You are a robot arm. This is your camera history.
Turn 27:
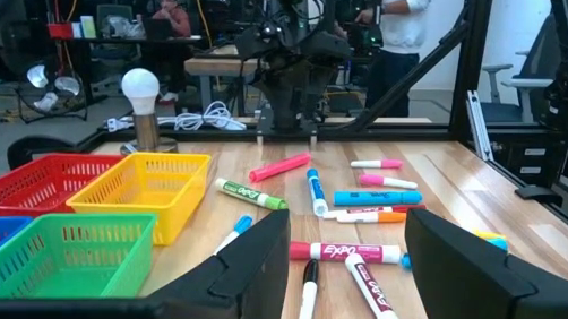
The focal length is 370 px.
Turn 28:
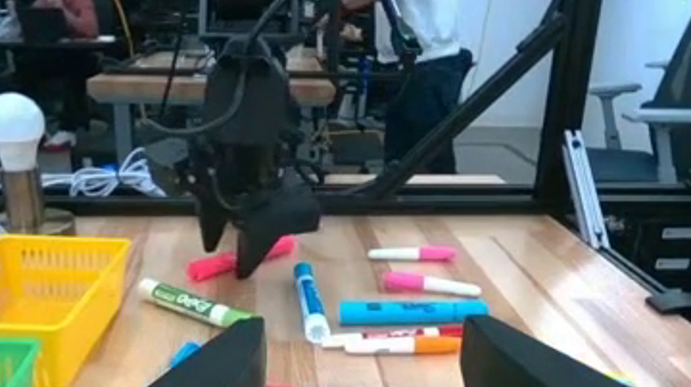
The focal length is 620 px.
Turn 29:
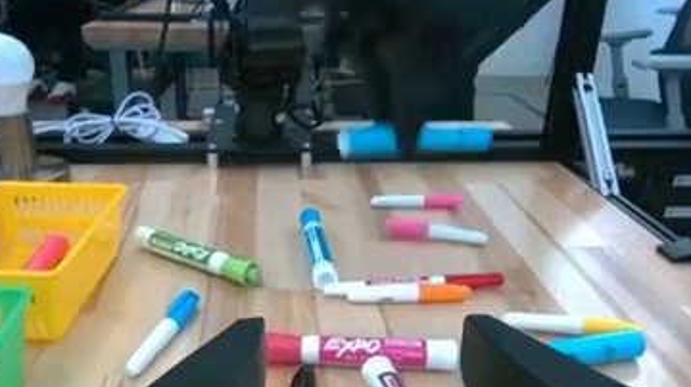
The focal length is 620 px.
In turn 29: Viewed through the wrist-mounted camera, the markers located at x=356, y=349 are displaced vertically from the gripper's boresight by 13.4 cm down.
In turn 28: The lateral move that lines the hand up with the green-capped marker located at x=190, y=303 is 11.0 cm left.
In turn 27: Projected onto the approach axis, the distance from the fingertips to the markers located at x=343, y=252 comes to 23.0 cm.
